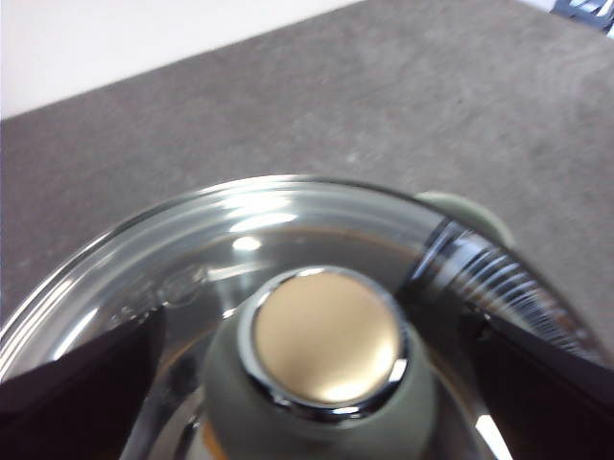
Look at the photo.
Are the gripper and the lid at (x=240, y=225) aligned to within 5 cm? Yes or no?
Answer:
yes
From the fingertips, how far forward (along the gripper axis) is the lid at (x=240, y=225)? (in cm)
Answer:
The gripper's remaining advance to be level with the lid at (x=240, y=225) is 9.5 cm.
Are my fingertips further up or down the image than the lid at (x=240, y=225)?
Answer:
In the image, the fingertips appear further down.
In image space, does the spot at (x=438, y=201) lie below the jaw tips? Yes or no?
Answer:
No.
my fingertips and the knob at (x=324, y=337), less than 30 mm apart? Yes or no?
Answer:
yes
